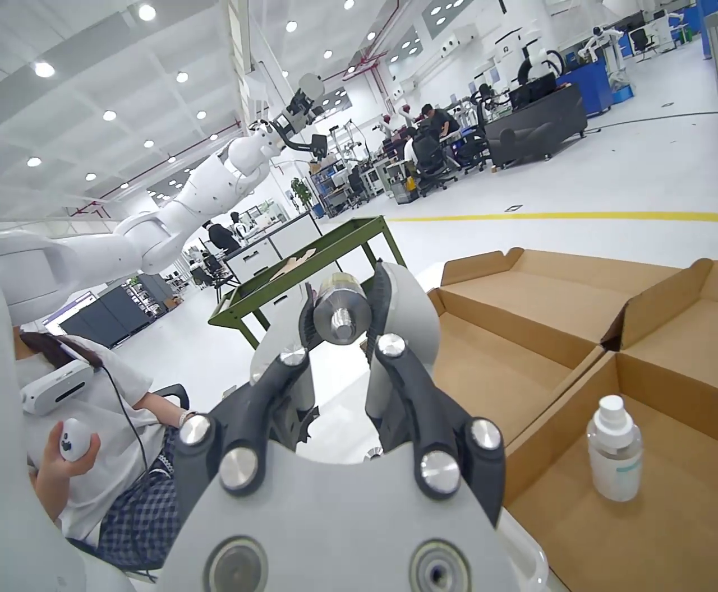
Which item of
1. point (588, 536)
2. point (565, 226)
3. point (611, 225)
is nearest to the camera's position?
point (588, 536)

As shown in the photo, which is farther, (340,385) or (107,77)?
(107,77)

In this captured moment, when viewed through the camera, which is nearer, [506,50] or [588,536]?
[588,536]

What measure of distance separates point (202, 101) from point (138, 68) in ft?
5.553

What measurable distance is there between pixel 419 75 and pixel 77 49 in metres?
5.816

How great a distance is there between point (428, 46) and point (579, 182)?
4983 mm

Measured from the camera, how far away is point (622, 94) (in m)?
3.146

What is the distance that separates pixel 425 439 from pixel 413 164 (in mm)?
5003

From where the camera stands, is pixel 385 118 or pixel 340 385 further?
pixel 385 118

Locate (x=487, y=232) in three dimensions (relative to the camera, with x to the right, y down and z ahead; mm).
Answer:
(1173, -440, 2208)

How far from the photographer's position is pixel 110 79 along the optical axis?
125.76 inches

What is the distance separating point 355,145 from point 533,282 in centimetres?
630.6

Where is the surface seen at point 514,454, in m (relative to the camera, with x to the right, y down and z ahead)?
(0.167, 0.170, 0.255)

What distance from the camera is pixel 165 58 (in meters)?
3.423

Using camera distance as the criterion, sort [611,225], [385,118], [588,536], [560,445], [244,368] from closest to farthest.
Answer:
[588,536] < [560,445] < [611,225] < [244,368] < [385,118]

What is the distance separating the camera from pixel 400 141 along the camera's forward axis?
15.676ft

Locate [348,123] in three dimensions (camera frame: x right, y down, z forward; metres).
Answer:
(0.001, -3.707, 6.048)

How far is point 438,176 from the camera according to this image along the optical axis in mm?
4538

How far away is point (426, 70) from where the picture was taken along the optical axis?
5.459m

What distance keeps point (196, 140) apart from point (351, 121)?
3637 millimetres

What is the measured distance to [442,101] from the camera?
542.6cm

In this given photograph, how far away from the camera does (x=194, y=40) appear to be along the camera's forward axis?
11.163 ft

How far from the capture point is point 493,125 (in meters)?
3.210
